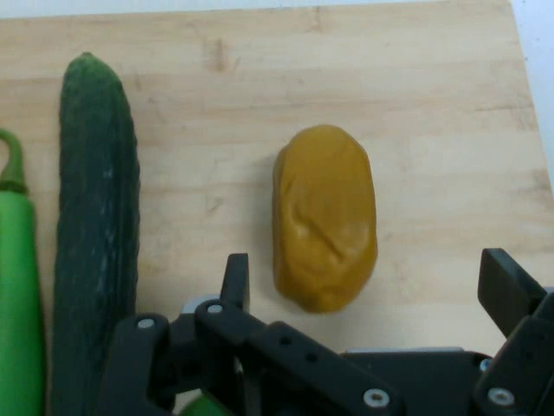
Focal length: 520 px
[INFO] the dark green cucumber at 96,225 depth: 25.3 centimeters
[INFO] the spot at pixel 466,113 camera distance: 31.3 centimeters
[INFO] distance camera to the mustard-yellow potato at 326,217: 23.6 centimeters
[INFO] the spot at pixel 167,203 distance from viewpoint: 29.7 centimeters
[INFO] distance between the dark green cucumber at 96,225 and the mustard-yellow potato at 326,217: 11.0 centimeters
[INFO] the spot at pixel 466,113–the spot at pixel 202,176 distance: 16.0 centimeters
